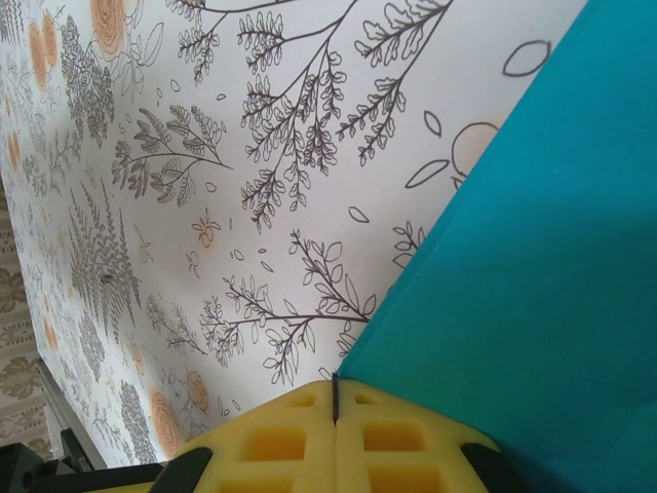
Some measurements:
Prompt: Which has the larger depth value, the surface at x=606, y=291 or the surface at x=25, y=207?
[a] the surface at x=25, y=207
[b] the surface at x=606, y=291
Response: [a] the surface at x=25, y=207

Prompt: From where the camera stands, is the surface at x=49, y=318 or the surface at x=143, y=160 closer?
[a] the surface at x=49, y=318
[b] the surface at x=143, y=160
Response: [b] the surface at x=143, y=160

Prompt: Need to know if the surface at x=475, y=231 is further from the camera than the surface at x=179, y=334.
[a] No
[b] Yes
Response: [a] No

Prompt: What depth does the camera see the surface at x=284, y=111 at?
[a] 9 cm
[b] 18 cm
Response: [a] 9 cm

